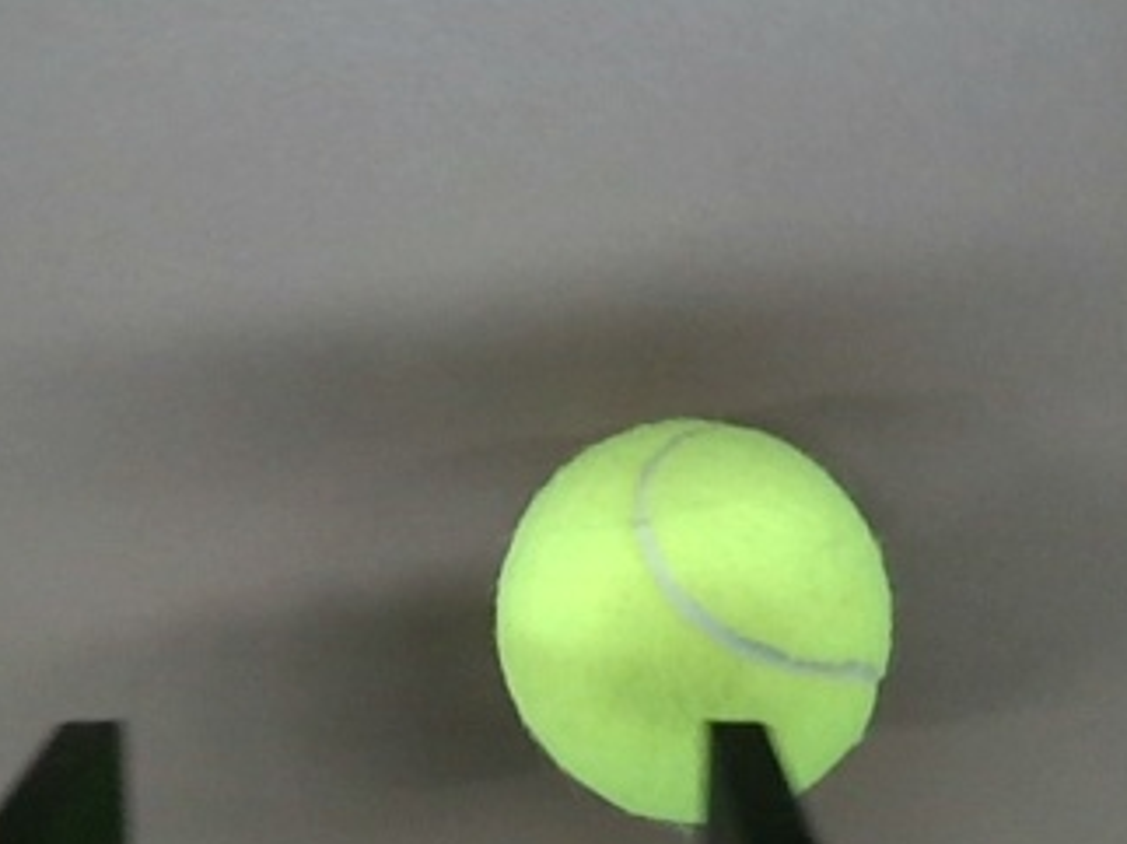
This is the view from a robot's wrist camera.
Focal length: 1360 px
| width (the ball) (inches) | 2.2 |
